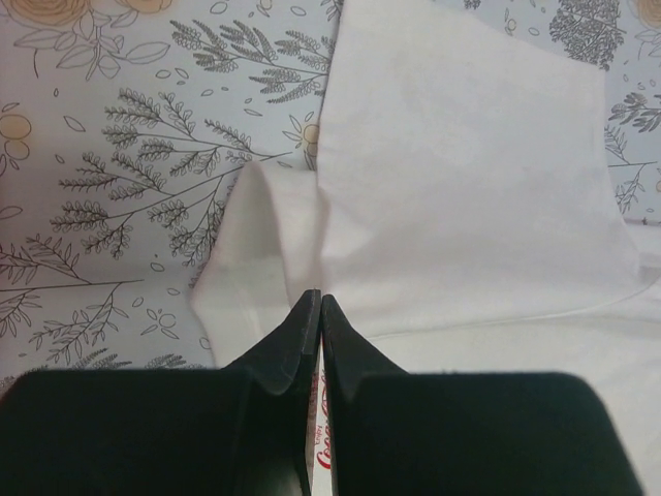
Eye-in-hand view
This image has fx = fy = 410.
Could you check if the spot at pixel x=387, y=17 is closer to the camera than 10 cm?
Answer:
no
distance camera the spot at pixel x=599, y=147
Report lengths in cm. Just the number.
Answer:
27.2
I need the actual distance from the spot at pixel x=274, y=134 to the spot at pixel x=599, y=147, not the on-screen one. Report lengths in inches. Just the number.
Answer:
8.7
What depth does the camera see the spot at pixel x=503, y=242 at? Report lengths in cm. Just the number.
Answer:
26.0
